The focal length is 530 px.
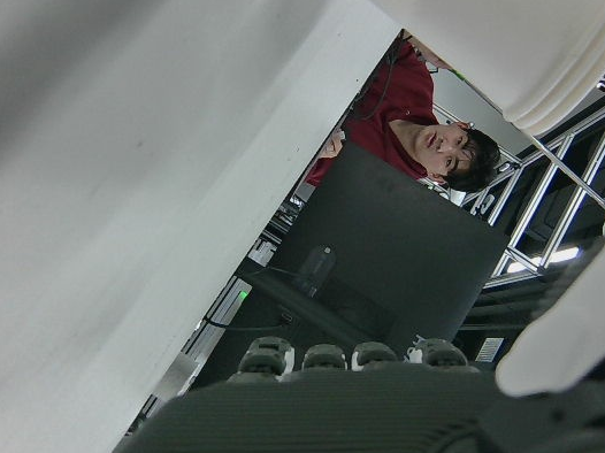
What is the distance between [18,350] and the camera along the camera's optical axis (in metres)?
0.179

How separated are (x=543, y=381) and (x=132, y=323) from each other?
269mm

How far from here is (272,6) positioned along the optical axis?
0.201 m

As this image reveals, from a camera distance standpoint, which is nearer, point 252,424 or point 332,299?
point 252,424

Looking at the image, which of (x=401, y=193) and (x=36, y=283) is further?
(x=401, y=193)

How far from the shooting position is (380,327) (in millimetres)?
838

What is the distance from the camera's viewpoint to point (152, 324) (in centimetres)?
37.1

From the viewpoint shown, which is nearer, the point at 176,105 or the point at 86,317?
the point at 176,105

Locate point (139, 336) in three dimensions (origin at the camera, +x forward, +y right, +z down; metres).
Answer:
(0.353, -0.105, 0.071)

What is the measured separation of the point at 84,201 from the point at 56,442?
0.222 m

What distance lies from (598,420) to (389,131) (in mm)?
1665

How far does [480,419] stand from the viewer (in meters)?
0.086

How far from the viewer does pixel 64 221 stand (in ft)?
0.503

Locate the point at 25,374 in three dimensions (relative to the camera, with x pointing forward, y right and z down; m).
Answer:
(0.200, -0.101, 0.054)

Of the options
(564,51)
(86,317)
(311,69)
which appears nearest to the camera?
(564,51)

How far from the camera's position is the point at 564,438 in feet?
0.237

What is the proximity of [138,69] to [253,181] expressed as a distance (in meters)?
0.257

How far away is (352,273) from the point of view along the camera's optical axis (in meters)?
0.852

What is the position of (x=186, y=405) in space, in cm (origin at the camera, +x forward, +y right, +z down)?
(9.8, -2.1, 3.2)

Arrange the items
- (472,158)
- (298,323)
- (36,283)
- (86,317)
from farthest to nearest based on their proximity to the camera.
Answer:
1. (472,158)
2. (298,323)
3. (86,317)
4. (36,283)

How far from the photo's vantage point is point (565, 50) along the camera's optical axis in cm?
19.8

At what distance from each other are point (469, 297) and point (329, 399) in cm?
79.7

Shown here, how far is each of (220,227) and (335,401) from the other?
0.295 metres
